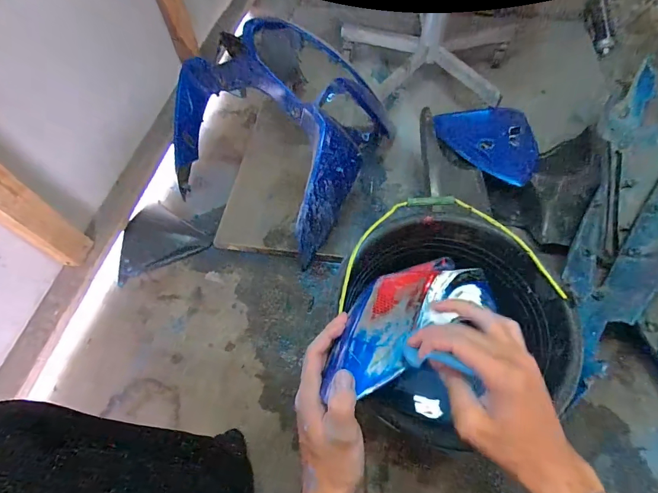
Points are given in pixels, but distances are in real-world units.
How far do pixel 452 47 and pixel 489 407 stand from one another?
41.79 inches

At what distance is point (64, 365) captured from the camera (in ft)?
2.323

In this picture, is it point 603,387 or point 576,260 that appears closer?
point 603,387

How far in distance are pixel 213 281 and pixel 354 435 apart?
1.985ft

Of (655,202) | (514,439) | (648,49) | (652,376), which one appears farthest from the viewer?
(648,49)

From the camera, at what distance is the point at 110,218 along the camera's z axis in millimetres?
788

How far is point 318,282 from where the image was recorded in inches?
31.11

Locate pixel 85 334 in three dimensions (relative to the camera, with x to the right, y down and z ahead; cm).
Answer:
(-50.0, 18.2, 74.8)

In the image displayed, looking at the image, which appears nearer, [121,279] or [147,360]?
[147,360]

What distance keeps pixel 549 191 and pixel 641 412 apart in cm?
45.2

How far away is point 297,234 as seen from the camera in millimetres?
730

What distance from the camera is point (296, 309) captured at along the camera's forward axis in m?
0.768

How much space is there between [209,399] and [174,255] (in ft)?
1.108

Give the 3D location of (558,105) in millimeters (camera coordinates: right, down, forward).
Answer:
(692, -425, 1089)

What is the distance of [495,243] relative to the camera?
1.834ft

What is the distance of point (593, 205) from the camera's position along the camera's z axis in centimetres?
76.1

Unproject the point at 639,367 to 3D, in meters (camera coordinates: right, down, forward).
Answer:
(0.578, 0.226, 0.660)

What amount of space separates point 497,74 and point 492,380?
1141 mm

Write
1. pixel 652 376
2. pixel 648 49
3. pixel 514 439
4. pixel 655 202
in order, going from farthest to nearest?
pixel 648 49, pixel 655 202, pixel 652 376, pixel 514 439

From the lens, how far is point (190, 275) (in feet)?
2.737

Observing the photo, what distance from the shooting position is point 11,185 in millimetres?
594

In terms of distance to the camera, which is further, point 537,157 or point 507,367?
point 537,157

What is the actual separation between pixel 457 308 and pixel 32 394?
28.42 inches
